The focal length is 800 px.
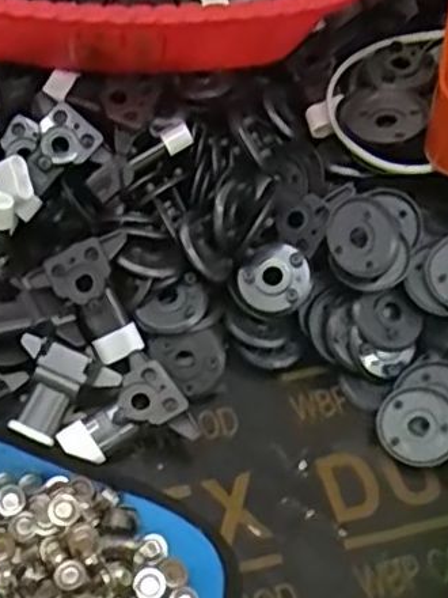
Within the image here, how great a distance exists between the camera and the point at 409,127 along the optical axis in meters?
0.45

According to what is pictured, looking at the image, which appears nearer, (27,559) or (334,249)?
(27,559)

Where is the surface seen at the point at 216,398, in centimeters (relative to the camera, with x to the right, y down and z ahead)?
(-0.5, 5.6, 44.5)

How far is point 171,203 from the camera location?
452 millimetres

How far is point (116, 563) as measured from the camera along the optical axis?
36.6cm

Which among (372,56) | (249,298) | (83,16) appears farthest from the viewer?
(372,56)

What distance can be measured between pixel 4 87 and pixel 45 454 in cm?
21.5

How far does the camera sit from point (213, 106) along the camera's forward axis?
1.563 ft

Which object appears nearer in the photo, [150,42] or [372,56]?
[150,42]

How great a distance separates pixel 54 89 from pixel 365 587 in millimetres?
323

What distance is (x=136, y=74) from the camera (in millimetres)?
469

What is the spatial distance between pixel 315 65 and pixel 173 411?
0.735 feet

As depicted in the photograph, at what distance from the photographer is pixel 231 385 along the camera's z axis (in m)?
0.45

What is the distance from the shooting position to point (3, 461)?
39.1 cm

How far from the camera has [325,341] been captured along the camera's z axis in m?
0.46

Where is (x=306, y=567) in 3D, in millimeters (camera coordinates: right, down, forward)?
(40, 133, 395)

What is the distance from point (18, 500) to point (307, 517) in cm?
14.7

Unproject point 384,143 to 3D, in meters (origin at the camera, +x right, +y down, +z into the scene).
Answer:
(0.086, -0.084, 0.453)

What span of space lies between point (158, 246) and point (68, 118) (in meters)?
0.09

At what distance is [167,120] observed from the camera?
481mm

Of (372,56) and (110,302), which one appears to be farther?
(372,56)

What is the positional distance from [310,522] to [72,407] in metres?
0.14

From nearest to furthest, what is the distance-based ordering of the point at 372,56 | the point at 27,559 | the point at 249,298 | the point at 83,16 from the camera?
the point at 27,559
the point at 83,16
the point at 249,298
the point at 372,56
